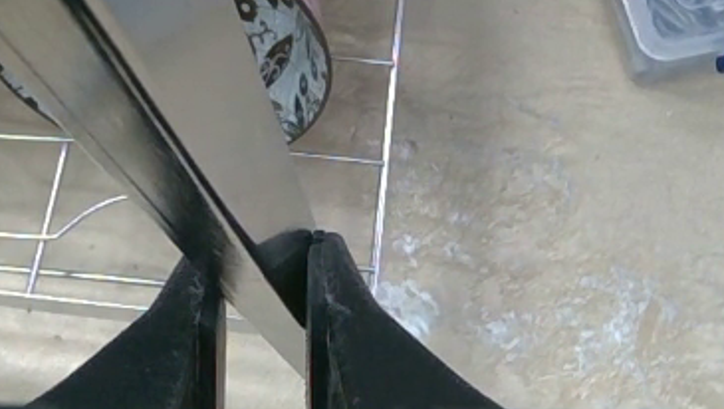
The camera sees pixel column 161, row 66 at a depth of 81 mm.
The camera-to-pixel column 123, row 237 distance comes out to 345 mm.
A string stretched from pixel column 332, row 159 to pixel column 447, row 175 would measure 46 mm.
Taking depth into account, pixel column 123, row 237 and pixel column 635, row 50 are 212 mm apart.
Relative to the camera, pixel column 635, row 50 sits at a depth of 335 mm.
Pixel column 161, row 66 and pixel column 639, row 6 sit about 282 mm from each other.
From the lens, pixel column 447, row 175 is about 348 mm away.
